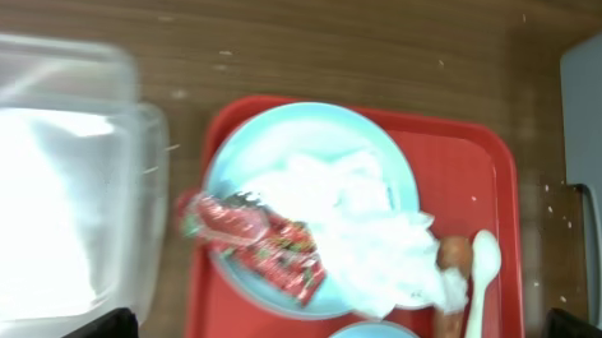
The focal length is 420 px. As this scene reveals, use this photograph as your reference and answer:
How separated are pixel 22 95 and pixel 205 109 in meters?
0.140

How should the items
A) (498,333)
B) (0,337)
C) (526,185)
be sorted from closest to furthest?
(0,337) → (498,333) → (526,185)

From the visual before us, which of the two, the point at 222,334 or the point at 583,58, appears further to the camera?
the point at 583,58

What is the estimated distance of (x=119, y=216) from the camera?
34.6 centimetres

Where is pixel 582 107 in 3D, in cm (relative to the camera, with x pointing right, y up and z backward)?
(30.2, 6.6, -41.6)

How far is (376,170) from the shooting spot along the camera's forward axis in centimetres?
37.6

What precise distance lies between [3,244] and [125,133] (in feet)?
0.394

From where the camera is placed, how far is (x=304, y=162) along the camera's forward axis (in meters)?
0.377

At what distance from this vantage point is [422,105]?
418 mm

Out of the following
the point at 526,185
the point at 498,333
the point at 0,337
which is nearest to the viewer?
the point at 0,337

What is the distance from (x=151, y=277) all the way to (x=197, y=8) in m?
0.248

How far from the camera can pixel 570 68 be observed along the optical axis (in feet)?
1.444

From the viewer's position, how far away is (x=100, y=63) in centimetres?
37.9

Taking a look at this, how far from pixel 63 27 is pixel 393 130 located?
309mm

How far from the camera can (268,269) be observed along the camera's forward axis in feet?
1.118

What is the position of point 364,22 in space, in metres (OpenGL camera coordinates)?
(0.066, 0.152, -0.429)

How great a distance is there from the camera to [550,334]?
0.085 meters

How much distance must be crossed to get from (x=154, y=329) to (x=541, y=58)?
0.484m

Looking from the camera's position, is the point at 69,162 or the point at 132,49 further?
the point at 132,49

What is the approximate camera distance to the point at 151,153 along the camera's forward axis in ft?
1.185

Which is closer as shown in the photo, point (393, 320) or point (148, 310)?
point (148, 310)

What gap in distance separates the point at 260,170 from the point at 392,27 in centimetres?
21.0

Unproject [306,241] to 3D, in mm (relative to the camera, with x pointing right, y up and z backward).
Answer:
(5, -61, -344)
